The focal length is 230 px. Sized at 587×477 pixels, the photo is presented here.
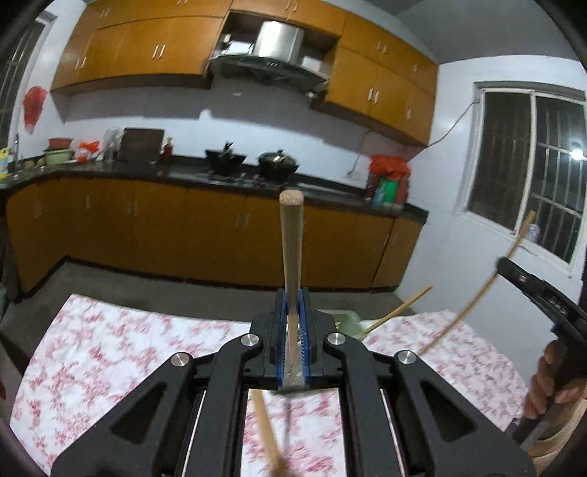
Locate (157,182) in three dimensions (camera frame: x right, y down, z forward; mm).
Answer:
(-850, -350, 1210)

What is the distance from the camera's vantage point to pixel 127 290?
1.243m

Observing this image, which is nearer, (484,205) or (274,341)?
(274,341)

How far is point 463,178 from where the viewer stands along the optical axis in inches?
56.86

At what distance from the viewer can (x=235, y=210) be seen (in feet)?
4.639

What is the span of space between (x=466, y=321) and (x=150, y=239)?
2372 mm

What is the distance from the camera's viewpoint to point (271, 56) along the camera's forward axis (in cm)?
117.6

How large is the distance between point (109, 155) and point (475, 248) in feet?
10.153

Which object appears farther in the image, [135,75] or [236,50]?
[236,50]

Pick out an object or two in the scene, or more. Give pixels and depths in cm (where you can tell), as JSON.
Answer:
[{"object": "wooden-handled utensil", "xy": [292, 242]}, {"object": "pale green container", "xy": [345, 317], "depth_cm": 35.8}, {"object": "chopstick", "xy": [478, 295]}, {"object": "pink floral cloth", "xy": [110, 349]}]

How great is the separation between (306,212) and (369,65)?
137.8cm

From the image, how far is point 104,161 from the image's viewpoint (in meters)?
1.345

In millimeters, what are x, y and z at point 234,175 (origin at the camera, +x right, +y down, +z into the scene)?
(-419, -454, 1548)

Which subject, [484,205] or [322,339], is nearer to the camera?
[322,339]

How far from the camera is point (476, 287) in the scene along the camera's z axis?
1.251m

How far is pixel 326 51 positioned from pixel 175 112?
4.774ft

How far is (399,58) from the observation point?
1403 mm

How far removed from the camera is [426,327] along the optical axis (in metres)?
0.592
